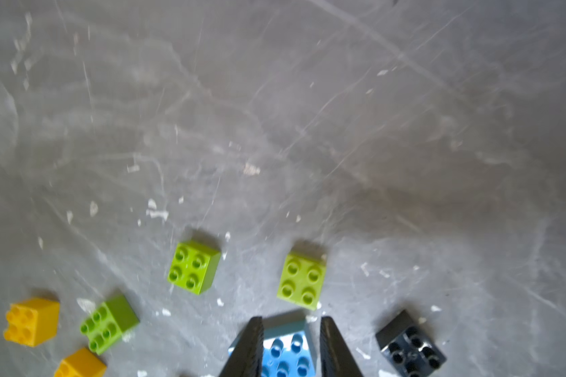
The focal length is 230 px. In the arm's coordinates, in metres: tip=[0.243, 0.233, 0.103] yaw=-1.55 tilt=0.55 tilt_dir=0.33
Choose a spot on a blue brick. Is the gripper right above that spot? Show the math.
Blue brick: at (288, 356)
Going straight down, the gripper lands at: (307, 277)
Error right in the image ≈ -0.014 m
Error up in the image ≈ -0.057 m
Image right, in the arm's axes = (cos(yaw), sin(yaw)) = (cos(-1.55), sin(-1.55)) = (0.021, -1.000)
Image up, in the arm's axes = (-sin(yaw), cos(yaw)) = (1.000, 0.021)
Move = error right × image right + error up × image up = -0.014 × (0.021, -1.000) + (-0.057) × (1.000, 0.021) = (-0.057, 0.013) m
Goal = tip + move = (0.243, 0.233) + (-0.057, 0.013) = (0.186, 0.246) m
Length of the move = √((-0.057)² + 0.013²) = 0.058 m
Lined up (within 0.02 m)? 0.058 ≥ 0.02, so no
